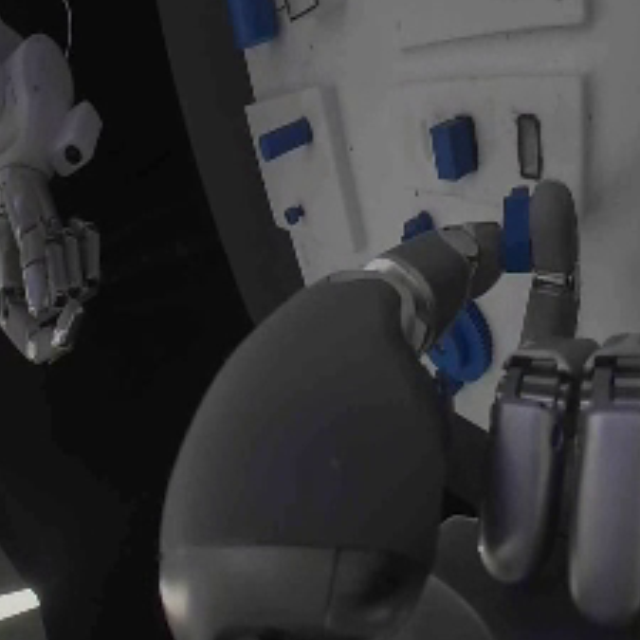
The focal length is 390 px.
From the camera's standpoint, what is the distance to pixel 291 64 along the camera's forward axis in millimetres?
293

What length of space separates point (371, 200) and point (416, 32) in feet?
0.379

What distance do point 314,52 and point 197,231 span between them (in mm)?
1185

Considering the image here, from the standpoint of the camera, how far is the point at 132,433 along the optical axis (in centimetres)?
133.9

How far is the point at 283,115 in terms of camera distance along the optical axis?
1.007 feet

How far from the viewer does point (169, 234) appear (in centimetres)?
131.7

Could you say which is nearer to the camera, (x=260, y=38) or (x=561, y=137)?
(x=561, y=137)

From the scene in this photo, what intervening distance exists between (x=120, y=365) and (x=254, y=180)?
3.440 feet

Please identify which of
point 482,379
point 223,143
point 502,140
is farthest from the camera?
point 223,143

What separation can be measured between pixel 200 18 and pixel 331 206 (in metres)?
0.331

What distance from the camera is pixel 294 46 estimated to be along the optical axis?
0.282 meters

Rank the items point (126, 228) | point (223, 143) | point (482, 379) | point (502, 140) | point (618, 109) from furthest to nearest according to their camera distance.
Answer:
point (126, 228), point (223, 143), point (482, 379), point (502, 140), point (618, 109)

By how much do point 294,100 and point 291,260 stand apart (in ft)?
0.656

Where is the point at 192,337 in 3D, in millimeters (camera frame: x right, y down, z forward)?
(-477, 51, 1453)

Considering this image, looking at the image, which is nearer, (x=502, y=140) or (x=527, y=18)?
(x=527, y=18)

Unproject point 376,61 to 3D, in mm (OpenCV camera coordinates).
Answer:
(27, -123, 212)

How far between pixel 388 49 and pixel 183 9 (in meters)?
0.451

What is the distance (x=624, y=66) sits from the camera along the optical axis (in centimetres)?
9.8

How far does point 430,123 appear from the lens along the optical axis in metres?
0.185

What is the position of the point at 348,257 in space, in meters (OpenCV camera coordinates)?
(0.024, -0.043, 0.337)

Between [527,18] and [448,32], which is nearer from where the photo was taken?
[527,18]

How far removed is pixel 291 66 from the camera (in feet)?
0.964

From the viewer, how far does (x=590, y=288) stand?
0.150 m
